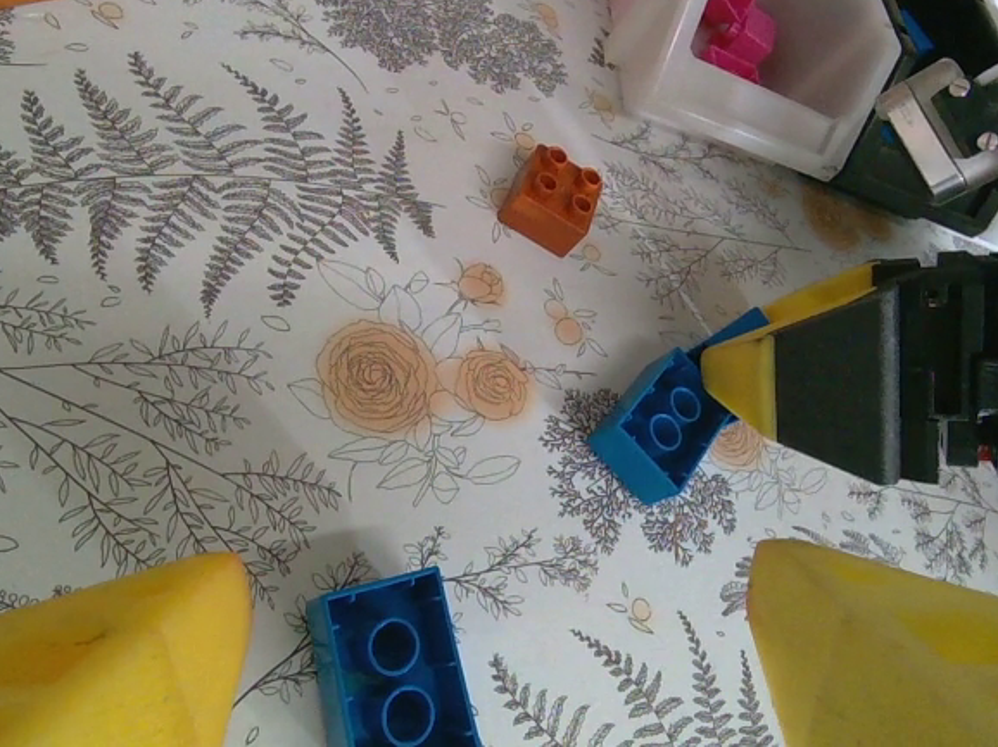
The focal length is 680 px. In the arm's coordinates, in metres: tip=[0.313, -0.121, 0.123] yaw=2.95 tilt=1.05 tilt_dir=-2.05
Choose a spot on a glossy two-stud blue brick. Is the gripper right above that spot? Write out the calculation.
Glossy two-stud blue brick: at (394, 690)
Spot straight below the gripper: (340, 641)
Gap right in the image ~ 0.014 m
Gap up in the image ~ -0.010 m
Image right, in the arm's axes = (cos(yaw), sin(yaw)) = (cos(2.95), sin(2.95)) = (-0.982, 0.190)
Image up, in the arm's axes = (-sin(yaw), cos(yaw)) = (-0.190, -0.982)
Move = gap right * image right + gap up * image up = 0.014 * (-0.982, 0.190) + (-0.010) * (-0.190, -0.982) = (-0.012, 0.012) m
Goal = tip + move = (0.313, -0.121) + (-0.012, 0.012) = (0.301, -0.109) m
Distance to move = sqrt((-0.012)**2 + 0.012**2) = 0.017 m
Lined up (within 0.02 m)? 0.017 < 0.02, so yes
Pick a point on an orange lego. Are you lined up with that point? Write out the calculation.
Orange lego: at (551, 204)
Spot straight below the gripper: (340, 641)
Gap right in the image ~ 0.064 m
Gap up in the image ~ 0.156 m
Image right, in the arm's axes = (cos(yaw), sin(yaw)) = (cos(2.95), sin(2.95)) = (-0.982, 0.190)
Image up, in the arm's axes = (-sin(yaw), cos(yaw)) = (-0.190, -0.982)
Move = gap right * image right + gap up * image up = 0.064 * (-0.982, 0.190) + 0.156 * (-0.190, -0.982) = (-0.092, -0.141) m
Goal = tip + move = (0.313, -0.121) + (-0.092, -0.141) = (0.221, -0.262) m
Distance to move = sqrt((-0.092)**2 + (-0.141)**2) = 0.168 m
Lined up (within 0.02 m)? 0.168 >= 0.02, so no
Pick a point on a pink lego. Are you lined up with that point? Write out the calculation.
Pink lego: at (750, 40)
Spot straight below the gripper: (340, 641)
Gap right in the image ~ 0.185 m
Gap up in the image ~ 0.300 m
Image right, in the arm's axes = (cos(yaw), sin(yaw)) = (cos(2.95), sin(2.95)) = (-0.982, 0.190)
Image up, in the arm's axes = (-sin(yaw), cos(yaw)) = (-0.190, -0.982)
Move = gap right * image right + gap up * image up = 0.185 * (-0.982, 0.190) + 0.300 * (-0.190, -0.982) = (-0.239, -0.259) m
Goal = tip + move = (0.313, -0.121) + (-0.239, -0.259) = (0.074, -0.380) m
Distance to move = sqrt((-0.239)**2 + (-0.259)**2) = 0.352 m
Lined up (within 0.02 m)? 0.352 >= 0.02, so no
